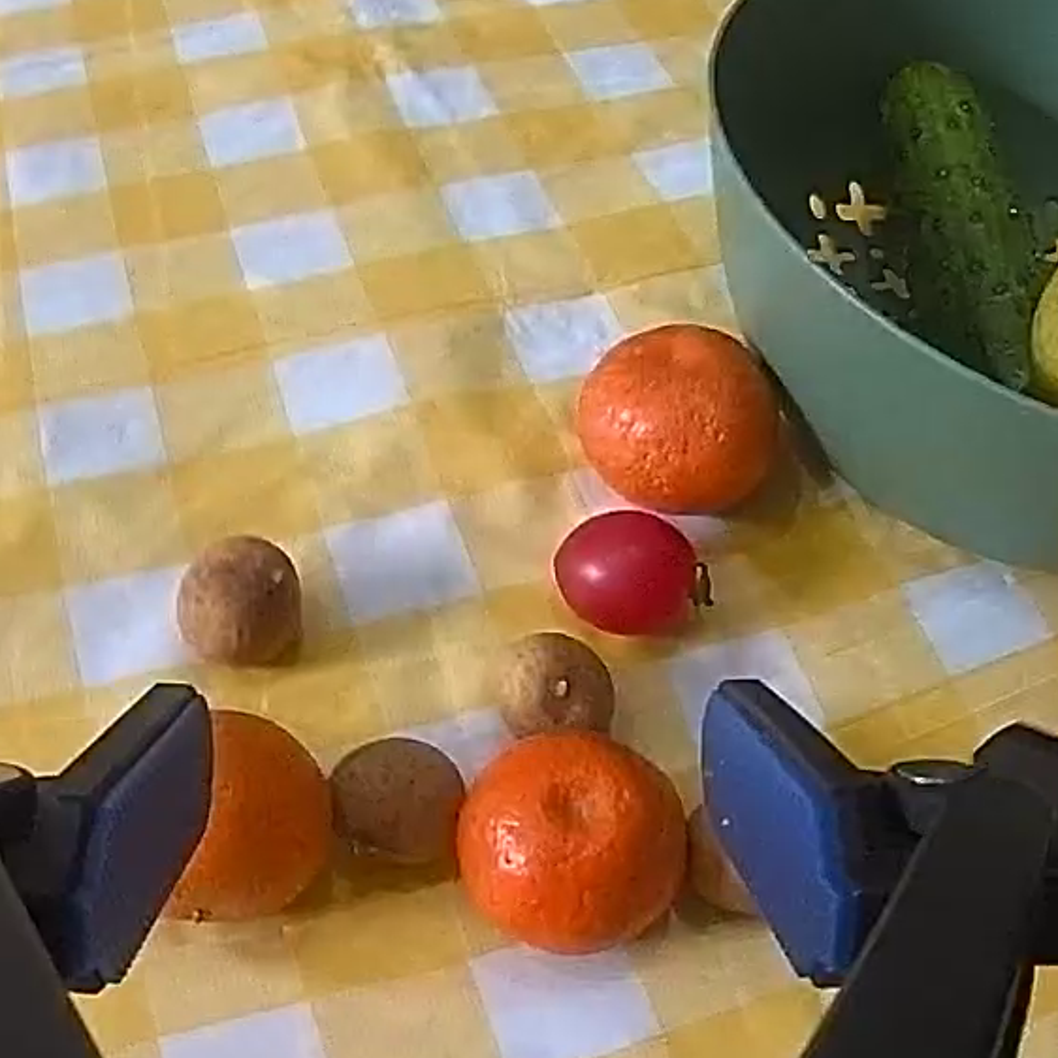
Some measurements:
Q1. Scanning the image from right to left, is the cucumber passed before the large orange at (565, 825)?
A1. yes

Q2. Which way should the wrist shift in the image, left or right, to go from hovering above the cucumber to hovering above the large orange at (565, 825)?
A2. left

